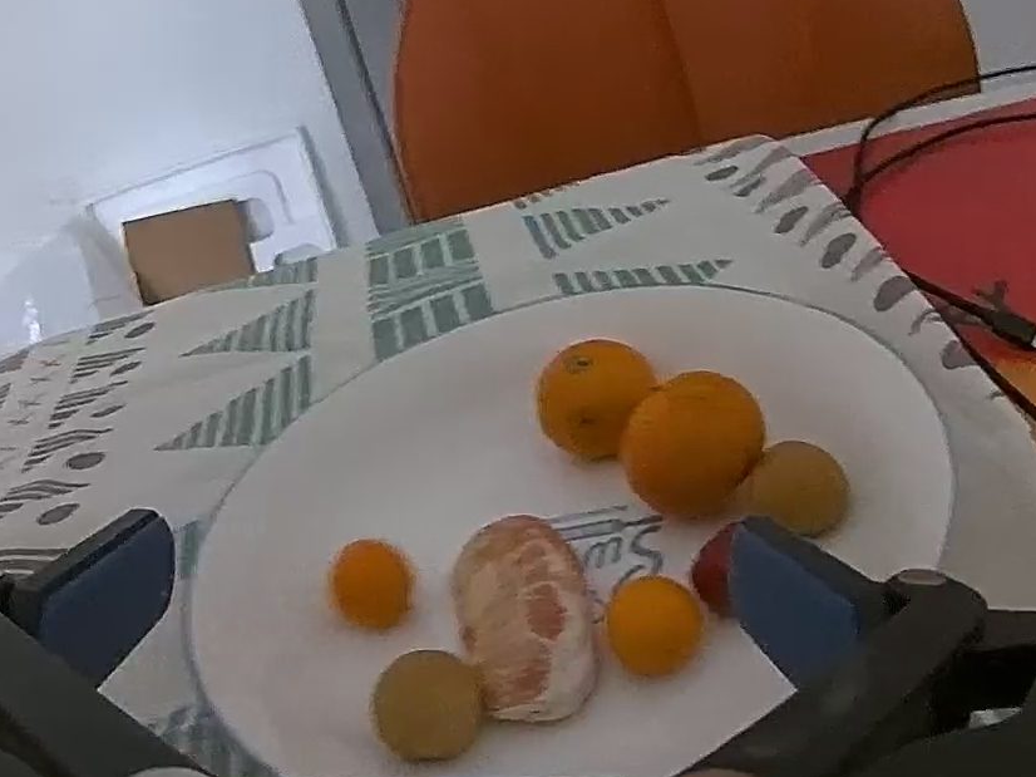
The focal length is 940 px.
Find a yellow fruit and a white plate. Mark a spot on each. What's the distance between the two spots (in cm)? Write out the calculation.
Yellow fruit: pixel (590, 389), depth ≈ 27.9 cm
White plate: pixel (429, 446), depth ≈ 30.2 cm
Offset across the image ≈ 5.3 cm
Depth offset = 30.2 - 27.9 = 2.3 cm
Distance = √(offset across the image² + depth offset²) = √(5.3² + 2.3²) = 5.8 cm
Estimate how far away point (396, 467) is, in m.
0.296
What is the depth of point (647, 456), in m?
0.244
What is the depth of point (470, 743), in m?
0.203
